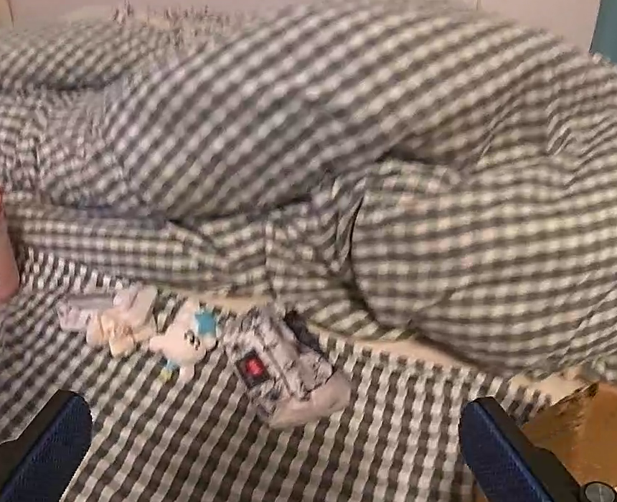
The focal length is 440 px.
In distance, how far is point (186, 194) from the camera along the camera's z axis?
430 millimetres

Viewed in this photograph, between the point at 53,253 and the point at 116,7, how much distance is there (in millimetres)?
706

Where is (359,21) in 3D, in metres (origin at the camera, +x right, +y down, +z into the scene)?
(0.047, -0.200, 0.349)

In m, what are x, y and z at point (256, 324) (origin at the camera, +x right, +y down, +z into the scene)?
(-0.051, 0.073, 0.432)

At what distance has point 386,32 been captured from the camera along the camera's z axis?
1.138 feet

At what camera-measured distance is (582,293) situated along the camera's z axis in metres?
0.358

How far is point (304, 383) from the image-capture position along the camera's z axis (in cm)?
38.5

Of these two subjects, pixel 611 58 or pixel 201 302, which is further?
pixel 611 58

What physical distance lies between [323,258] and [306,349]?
4.05 inches

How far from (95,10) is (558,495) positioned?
1.313 m

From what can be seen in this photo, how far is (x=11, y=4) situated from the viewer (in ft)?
4.084

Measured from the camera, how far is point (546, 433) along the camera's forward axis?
9.62 inches

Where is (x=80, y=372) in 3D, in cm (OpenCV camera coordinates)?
(-22.7, 12.1, 39.0)

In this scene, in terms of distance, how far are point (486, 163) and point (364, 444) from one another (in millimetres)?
284

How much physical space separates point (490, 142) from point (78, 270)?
491 millimetres

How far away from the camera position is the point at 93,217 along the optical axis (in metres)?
0.508

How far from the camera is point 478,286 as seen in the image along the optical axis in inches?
14.82

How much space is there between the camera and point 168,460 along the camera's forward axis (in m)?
0.330

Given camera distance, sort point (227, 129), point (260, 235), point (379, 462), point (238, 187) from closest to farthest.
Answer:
point (379, 462) → point (227, 129) → point (238, 187) → point (260, 235)

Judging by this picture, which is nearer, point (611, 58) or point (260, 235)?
point (260, 235)

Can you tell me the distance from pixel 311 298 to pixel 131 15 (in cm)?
78.2

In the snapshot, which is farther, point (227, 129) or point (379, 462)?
point (227, 129)

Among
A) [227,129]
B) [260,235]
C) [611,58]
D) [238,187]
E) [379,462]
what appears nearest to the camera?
[379,462]
